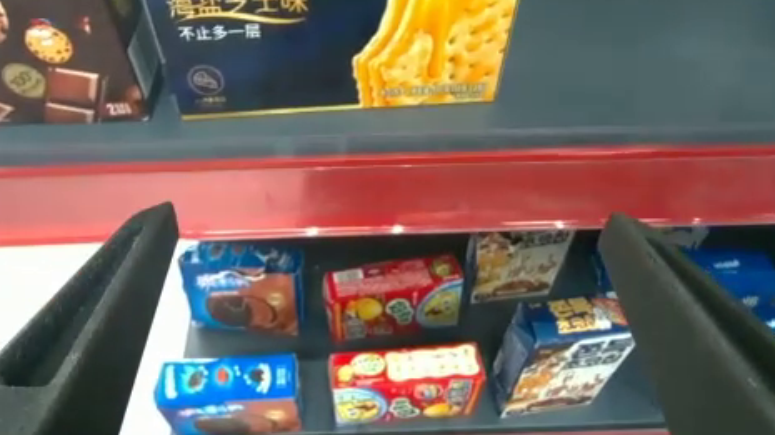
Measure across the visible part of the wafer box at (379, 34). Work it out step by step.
Actual size ≈ 14.0 cm
Edges: (160, 34), (509, 34)
Size in the image = 509 - 160 = 349 px
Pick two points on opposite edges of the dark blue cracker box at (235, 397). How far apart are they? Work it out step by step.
Actual size ≈ 13.0 cm
Edges: (155, 401), (298, 394)
Size in the image = √((298 - 155)² + (401 - 394)²) = 143 px
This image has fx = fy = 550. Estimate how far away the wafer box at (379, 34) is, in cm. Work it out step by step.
Distance = focal length · actual size / size in the image = 550 · 14.0 / 349 = 22.1 cm
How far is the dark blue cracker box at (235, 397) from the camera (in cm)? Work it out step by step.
Distance = focal length · actual size / size in the image = 550 · 13.0 / 143 = 50.0 cm
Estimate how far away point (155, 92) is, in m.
0.255
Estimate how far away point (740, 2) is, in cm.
31.8
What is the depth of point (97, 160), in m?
0.240
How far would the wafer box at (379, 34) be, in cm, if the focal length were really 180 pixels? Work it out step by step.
Distance = focal length · actual size / size in the image = 180 · 14.0 / 349 = 7.2 cm
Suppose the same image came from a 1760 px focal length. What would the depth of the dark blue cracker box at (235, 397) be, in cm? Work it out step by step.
Distance = focal length · actual size / size in the image = 1760 · 13.0 / 143 = 160.0 cm
